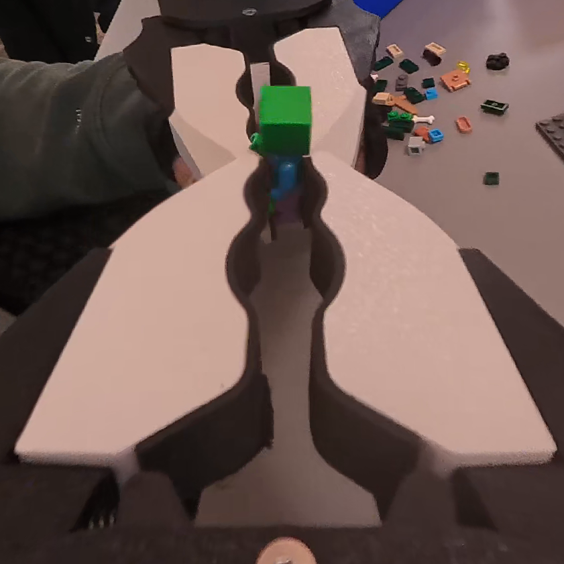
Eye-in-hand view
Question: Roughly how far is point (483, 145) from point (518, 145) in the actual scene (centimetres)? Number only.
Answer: 2.1

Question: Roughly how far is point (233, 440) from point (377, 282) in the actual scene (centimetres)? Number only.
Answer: 3.3

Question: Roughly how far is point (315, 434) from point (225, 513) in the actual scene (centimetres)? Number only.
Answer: 18.4

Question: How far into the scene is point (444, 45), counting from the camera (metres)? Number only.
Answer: 0.407

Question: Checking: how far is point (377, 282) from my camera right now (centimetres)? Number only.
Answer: 8.9

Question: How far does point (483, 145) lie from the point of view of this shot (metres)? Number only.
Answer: 0.331

